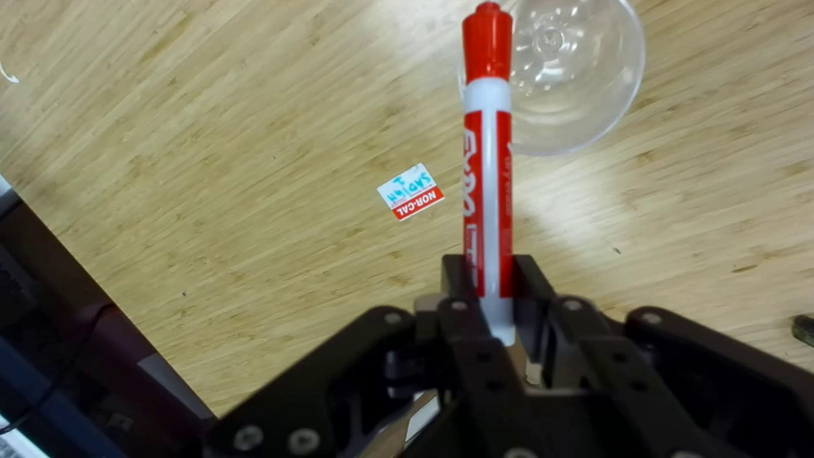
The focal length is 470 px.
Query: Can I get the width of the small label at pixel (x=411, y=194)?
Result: about 0.05m
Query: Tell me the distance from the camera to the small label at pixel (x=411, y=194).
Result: about 0.41m
